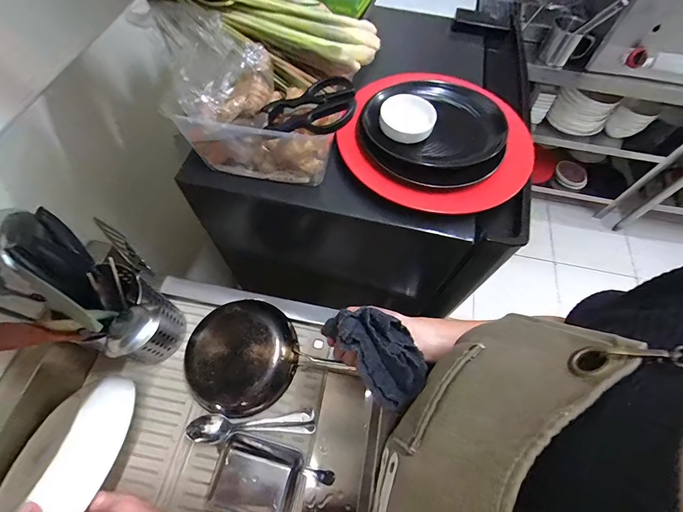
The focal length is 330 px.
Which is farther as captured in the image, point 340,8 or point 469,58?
point 469,58

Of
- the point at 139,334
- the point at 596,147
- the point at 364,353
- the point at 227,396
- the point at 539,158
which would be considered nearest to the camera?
the point at 364,353

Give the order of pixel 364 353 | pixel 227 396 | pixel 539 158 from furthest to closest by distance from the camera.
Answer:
1. pixel 539 158
2. pixel 227 396
3. pixel 364 353

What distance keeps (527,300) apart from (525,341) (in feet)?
5.604

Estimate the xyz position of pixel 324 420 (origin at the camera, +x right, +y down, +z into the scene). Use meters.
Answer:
(-0.053, 0.521, 1.041)

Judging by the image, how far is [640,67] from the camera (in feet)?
3.702

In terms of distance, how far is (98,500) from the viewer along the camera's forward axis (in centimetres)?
39.5

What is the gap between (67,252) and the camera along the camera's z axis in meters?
0.416

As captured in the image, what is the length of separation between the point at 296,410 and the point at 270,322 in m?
0.159

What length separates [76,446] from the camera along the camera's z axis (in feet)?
1.364

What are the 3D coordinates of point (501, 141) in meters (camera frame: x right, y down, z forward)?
(0.208, -0.149, 0.428)

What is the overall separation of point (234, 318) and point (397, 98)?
1.454ft

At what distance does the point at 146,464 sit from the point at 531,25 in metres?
1.643

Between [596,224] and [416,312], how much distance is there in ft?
5.409

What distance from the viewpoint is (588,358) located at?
9.11 inches

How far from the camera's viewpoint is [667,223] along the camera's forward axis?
1678 millimetres

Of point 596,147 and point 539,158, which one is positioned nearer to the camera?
point 596,147

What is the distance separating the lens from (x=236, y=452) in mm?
492

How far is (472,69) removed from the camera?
72.4 centimetres

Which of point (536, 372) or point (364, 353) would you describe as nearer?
point (536, 372)

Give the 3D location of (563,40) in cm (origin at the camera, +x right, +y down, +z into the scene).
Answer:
(74.7, -72.7, 111.0)

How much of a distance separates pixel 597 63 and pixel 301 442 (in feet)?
4.922

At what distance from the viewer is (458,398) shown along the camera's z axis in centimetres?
27.7
